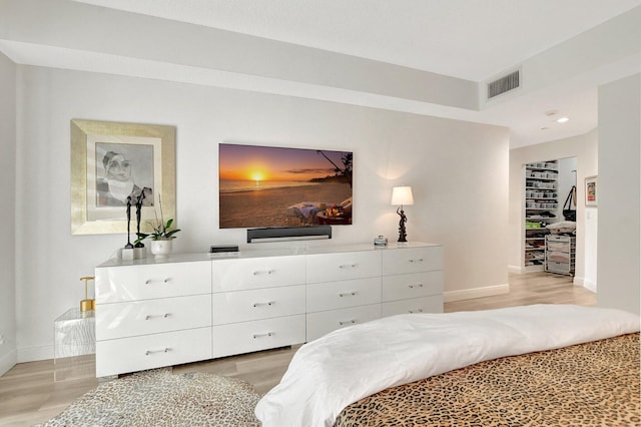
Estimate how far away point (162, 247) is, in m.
2.682
